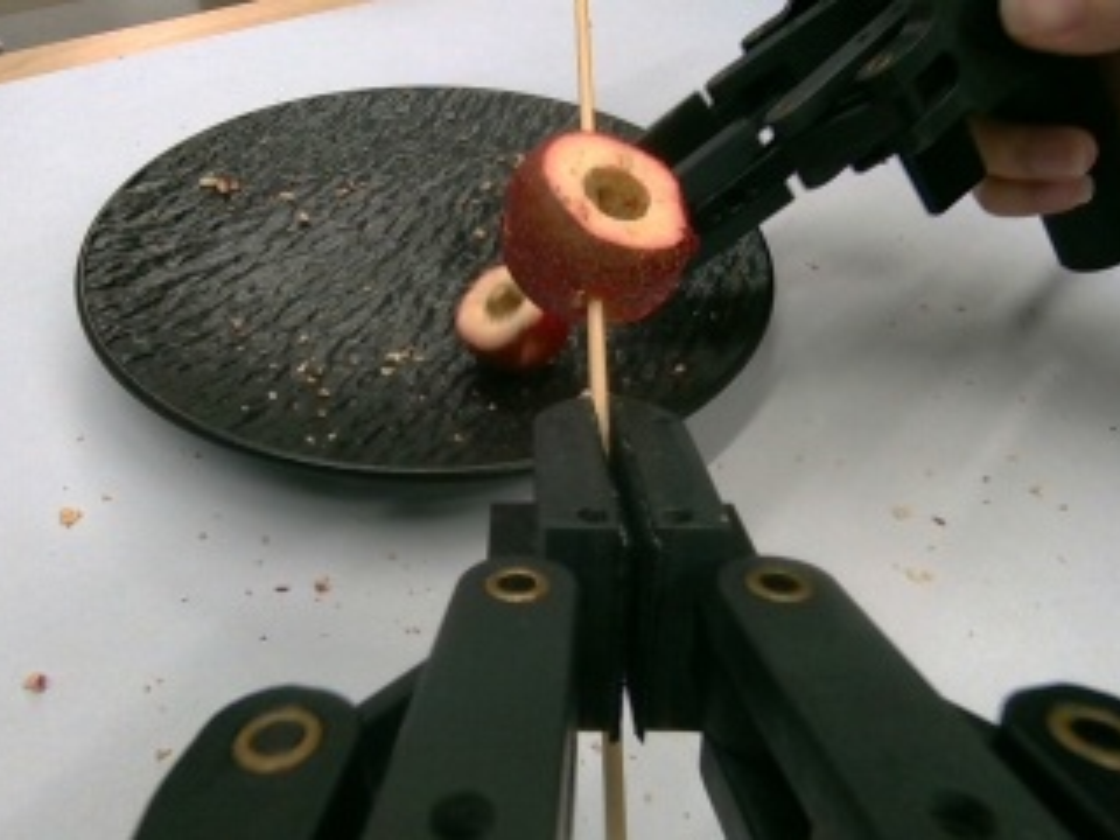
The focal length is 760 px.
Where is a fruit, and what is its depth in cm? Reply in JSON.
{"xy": [600, 236], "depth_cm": 9.4}
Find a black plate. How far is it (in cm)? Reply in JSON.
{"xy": [271, 288], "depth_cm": 22.9}
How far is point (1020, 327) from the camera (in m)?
0.26
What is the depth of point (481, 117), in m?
0.30
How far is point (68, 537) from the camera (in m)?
0.18
